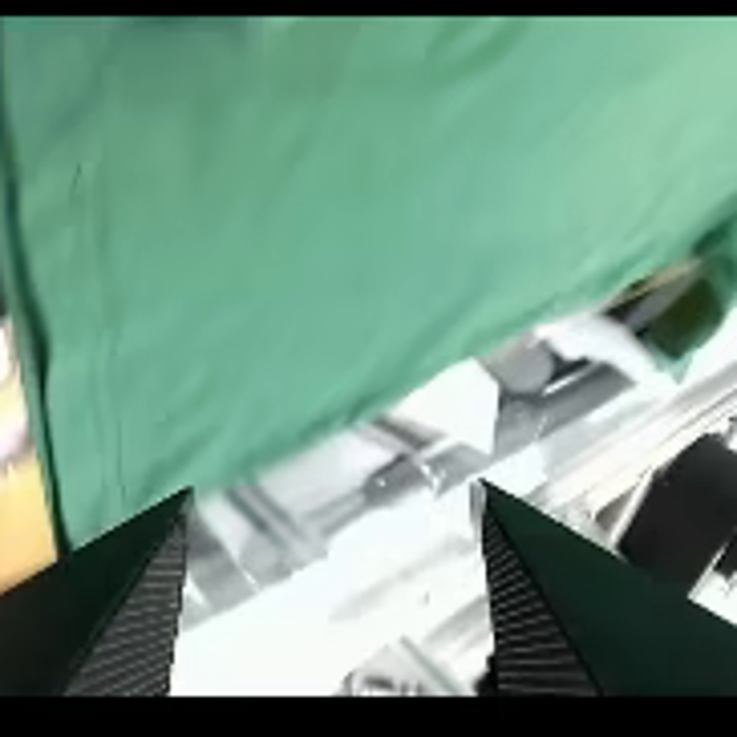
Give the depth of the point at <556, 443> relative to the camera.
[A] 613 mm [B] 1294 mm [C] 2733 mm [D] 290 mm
[A]
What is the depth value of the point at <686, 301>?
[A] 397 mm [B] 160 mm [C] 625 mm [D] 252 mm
[C]
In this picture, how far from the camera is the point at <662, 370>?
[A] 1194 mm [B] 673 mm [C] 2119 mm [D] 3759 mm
[B]
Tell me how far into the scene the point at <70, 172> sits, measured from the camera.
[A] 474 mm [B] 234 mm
[B]
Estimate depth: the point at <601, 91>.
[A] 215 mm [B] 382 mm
[B]
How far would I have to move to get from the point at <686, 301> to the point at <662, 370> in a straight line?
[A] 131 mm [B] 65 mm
[B]
